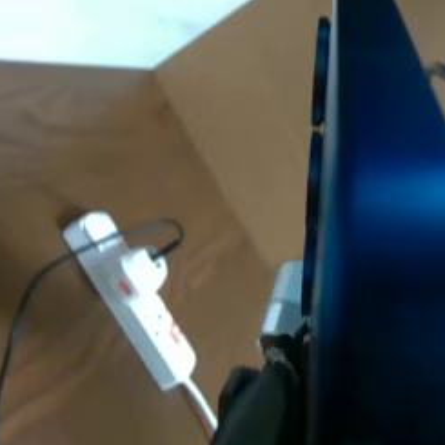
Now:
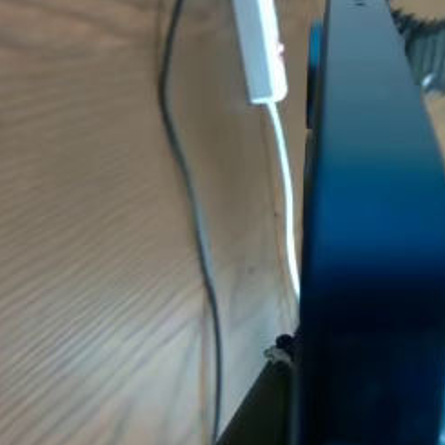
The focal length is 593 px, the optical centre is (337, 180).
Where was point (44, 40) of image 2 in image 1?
out of view
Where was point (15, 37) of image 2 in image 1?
out of view
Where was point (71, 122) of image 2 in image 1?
out of view
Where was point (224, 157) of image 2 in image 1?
out of view
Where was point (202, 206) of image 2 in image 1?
out of view
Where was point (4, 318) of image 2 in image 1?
out of view
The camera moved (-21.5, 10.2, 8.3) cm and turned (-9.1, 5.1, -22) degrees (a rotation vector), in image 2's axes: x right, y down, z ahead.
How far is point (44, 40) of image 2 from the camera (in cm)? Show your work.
Same point in image 1: out of view, so can't triangulate
Depth by eye ≈ 26.2 cm
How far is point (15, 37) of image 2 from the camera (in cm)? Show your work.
Same point in image 1: out of view, so can't triangulate
Depth by eye ≈ 24.3 cm
